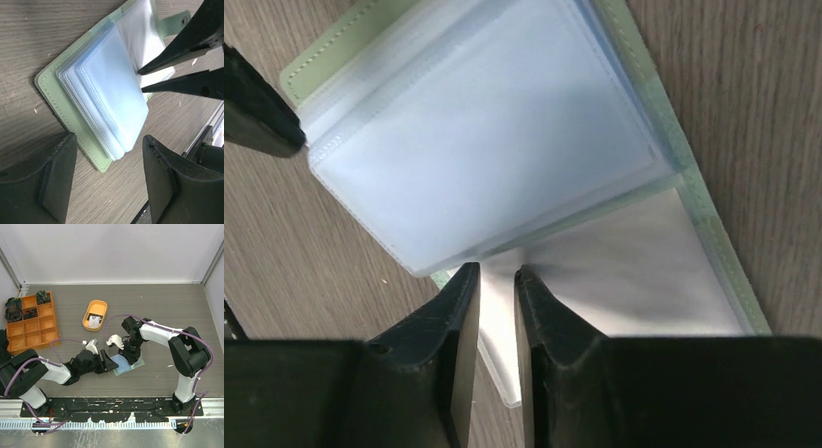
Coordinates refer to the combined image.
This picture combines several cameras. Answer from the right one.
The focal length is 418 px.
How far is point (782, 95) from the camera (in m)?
0.10
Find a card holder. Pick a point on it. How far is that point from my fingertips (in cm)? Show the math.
Where the fingertips would meet: at (495, 272), depth ~ 14.9 cm
Card holder: at (486, 149), depth ~ 11.7 cm
Ahead = object depth - fingertip depth = 11.7 - 14.9 = -3.2 cm
Right of the fingertips ~ -0.2 cm
Down from the fingertips ~ -3.9 cm
Distance = sqrt(ahead**2 + right**2 + down**2) = sqrt((-3.2)**2 + (-0.2)**2 + (-3.9)**2) = 5.0 cm
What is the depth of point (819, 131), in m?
0.10
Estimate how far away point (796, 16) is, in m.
0.09
